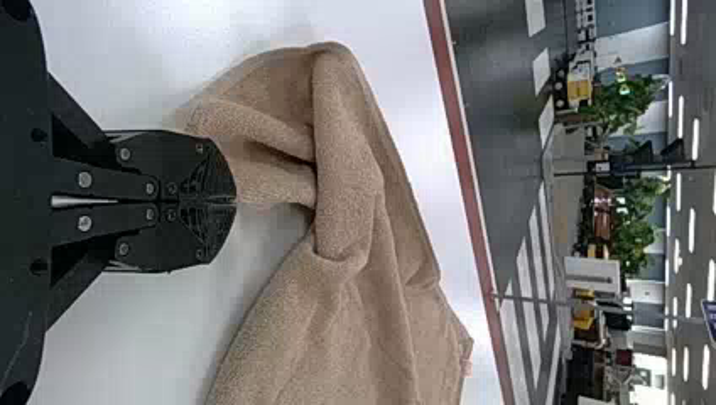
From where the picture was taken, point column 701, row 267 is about 7.947 m away.
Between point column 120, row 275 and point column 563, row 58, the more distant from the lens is point column 563, row 58.
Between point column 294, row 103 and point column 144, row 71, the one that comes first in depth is point column 144, row 71.
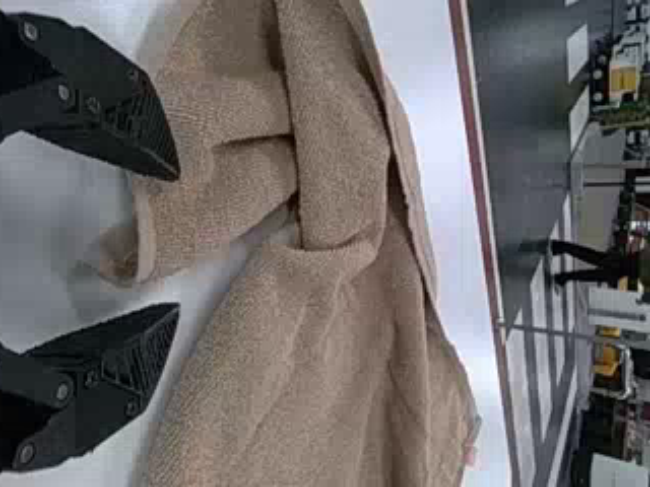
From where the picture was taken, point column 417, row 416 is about 0.320 m away.
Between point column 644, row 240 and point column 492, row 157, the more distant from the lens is point column 644, row 240.
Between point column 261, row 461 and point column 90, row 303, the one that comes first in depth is point column 90, row 303.
